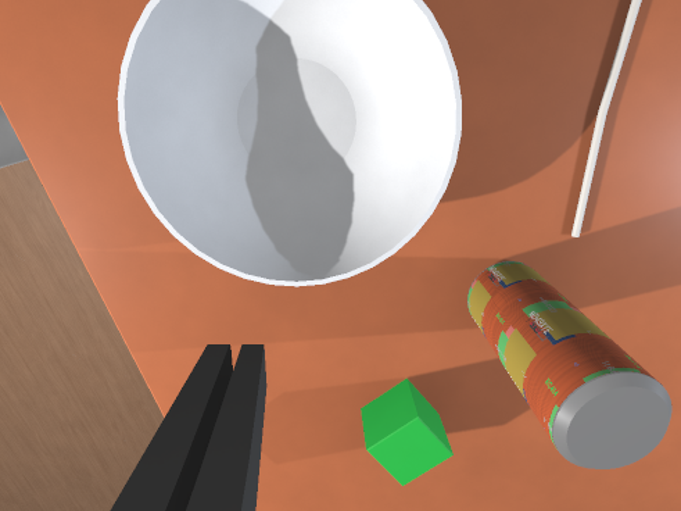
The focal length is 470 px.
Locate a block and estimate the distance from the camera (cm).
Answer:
(404, 432), 31.5 cm

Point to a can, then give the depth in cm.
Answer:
(569, 370), 21.1 cm

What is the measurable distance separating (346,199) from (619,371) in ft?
0.55

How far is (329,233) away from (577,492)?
1.062ft

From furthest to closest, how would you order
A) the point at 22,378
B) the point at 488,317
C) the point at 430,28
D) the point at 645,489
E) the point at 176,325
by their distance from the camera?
1. the point at 22,378
2. the point at 645,489
3. the point at 176,325
4. the point at 488,317
5. the point at 430,28

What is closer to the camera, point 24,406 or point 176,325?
point 176,325

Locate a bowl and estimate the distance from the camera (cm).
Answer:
(290, 124), 27.7 cm

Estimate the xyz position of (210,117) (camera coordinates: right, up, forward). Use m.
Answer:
(-0.075, 0.080, 0.269)

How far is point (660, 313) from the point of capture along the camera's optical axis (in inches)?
13.45

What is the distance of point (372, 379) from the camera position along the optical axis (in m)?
0.35

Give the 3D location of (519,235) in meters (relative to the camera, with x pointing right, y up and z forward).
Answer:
(0.120, 0.014, 0.314)

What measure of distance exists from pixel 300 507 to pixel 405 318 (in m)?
0.19

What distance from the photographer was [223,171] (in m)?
0.28

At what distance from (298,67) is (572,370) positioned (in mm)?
210

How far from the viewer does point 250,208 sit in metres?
0.28

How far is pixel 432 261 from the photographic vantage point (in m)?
0.32

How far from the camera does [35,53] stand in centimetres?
26.0

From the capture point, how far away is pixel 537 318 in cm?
25.0

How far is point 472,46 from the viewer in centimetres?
27.0

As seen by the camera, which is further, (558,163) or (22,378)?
(22,378)
